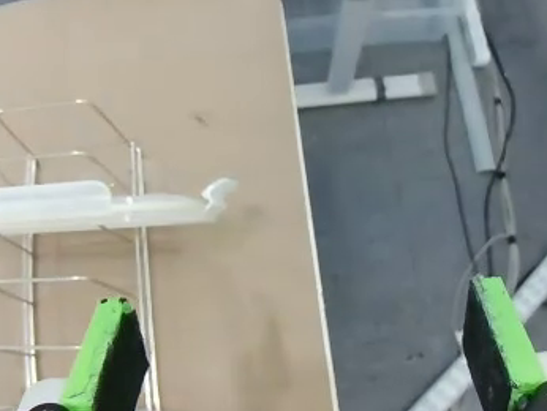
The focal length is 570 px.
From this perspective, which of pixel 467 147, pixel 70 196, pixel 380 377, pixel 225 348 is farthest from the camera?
pixel 467 147

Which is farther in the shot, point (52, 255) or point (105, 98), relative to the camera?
point (105, 98)

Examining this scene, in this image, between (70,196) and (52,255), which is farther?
(52,255)

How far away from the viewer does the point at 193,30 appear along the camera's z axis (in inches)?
17.90

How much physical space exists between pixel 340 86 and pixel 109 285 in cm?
106.1

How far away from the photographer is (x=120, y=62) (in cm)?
44.9

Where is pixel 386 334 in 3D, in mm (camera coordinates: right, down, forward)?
(253, 294, 1266)

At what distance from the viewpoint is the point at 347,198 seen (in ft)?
4.45

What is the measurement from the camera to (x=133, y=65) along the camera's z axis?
0.45 meters

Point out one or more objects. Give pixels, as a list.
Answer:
- clear lid [48, 209]
- wire rack [143, 272]

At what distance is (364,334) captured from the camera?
1.27 meters

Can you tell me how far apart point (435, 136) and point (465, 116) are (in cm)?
10.5

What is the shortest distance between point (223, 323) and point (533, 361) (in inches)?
12.18

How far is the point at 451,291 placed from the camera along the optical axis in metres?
1.29

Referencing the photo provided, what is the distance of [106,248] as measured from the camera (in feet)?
1.34

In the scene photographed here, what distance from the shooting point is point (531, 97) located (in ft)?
4.66

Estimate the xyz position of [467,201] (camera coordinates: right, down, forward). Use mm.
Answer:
(470, -7, 1346)

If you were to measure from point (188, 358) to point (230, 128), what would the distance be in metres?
0.17
